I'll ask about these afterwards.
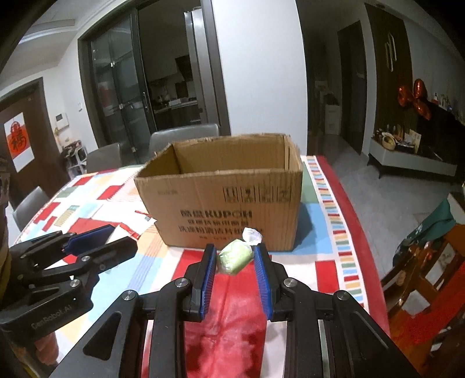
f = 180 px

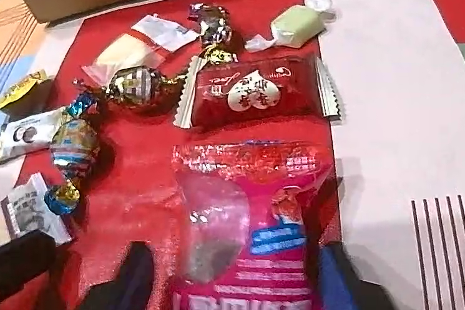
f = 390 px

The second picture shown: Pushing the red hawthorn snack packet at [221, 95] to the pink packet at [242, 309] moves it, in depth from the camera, closer
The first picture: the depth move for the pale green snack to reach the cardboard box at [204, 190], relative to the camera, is farther
